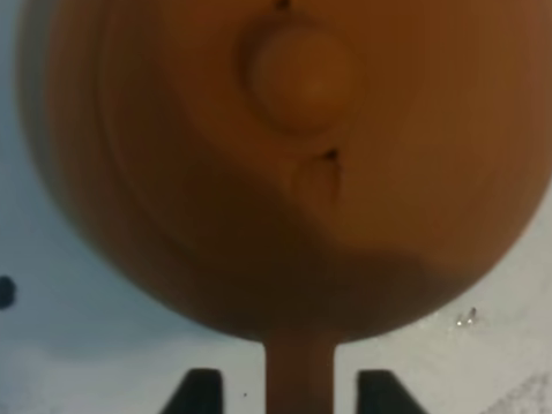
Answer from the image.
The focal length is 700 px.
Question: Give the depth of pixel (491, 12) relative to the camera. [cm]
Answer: Depth: 10cm.

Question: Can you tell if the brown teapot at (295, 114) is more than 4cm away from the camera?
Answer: yep

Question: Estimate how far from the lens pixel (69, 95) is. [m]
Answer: 0.10m.

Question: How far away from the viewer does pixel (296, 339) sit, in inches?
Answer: Approximately 4in.

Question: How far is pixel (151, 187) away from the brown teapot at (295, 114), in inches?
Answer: Roughly 1in in a straight line.

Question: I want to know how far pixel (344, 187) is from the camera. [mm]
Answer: About 95mm.

